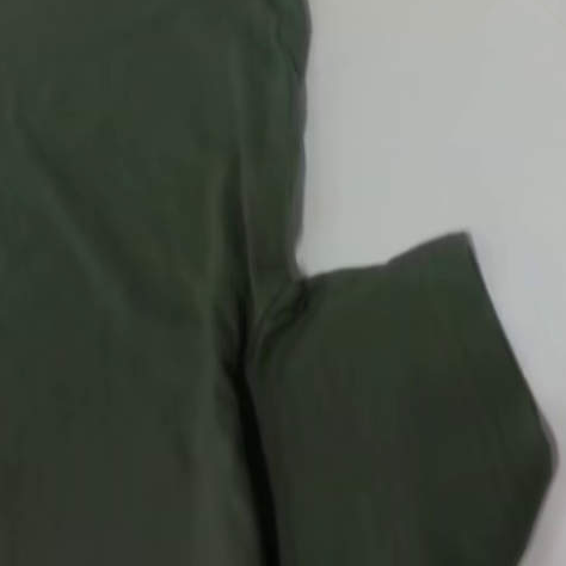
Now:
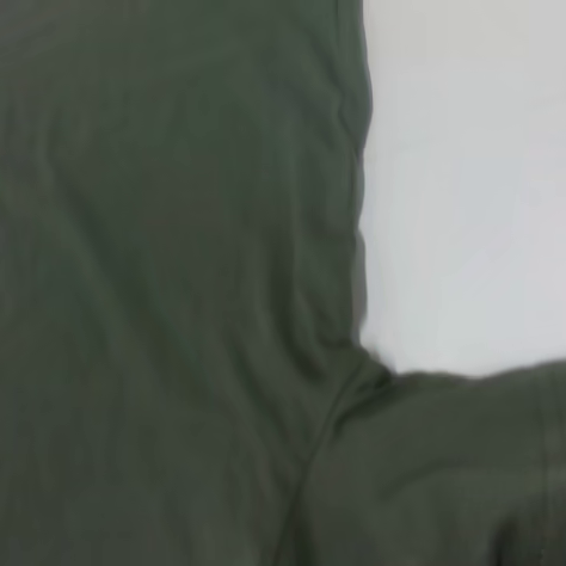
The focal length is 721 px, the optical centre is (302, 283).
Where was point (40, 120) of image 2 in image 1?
[1, 84]
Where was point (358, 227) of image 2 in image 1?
[304, 144]
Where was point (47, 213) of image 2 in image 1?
[16, 172]
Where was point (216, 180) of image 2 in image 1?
[169, 118]
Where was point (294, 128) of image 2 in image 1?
[236, 56]
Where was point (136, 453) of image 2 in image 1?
[119, 381]
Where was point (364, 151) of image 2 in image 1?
[304, 69]
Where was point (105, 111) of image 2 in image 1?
[60, 66]
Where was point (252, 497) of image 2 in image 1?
[223, 404]
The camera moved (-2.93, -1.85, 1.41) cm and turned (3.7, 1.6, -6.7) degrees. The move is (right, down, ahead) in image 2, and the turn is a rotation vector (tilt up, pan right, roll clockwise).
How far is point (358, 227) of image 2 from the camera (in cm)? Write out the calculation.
In image 1: (304, 144)
Lens distortion: small
With the camera's turn undone = (304, 144) rotated by (-3.7, -1.6, 6.7) degrees = (297, 192)
Disparity in x = 297 - 358 = -61 px
Pixels from centre = 297 - 302 = -5 px
Depth = (focal length * move right - pixels from centre * move ahead) / disparity = (721 * (-2.93) - (-5) * 1.41) / (-61) = (-2112.53 - (-7.05)) / (-61) = -2105.48 / (-61) = 34.5 cm
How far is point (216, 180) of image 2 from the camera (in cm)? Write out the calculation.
In image 1: (169, 118)
Lens distortion: small
With the camera's turn undone = (169, 118) rotated by (-3.7, -1.6, 6.7) degrees = (167, 150)
Disparity in x = 167 - 216 = -49 px
Pixels from centre = 167 - 302 = -135 px
Depth = (focal length * move right - pixels from centre * move ahead) / disparity = (721 * (-2.93) - (-135) * 1.41) / (-49) = (-2112.53 - (-190.35)) / (-49) = -1922.18 / (-49) = 39.2 cm
